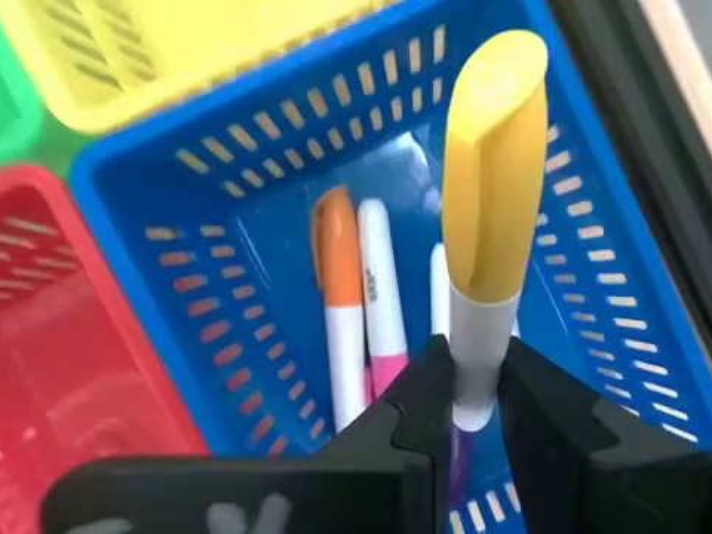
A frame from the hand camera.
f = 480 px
need distance the yellow-capped marker seen at <496, 135> to the yellow basket seen at <120, 57>
[m] Reply in plain English. -> Straight line: 0.130 m.
I'm about to grab the yellow-capped marker. How wide is it, in m? Reply in plain English. -> Maybe 0.013 m.
From where this photo was taken, how far away is the yellow-capped marker, in m? Reply in plain English. -> 0.059 m from the camera.
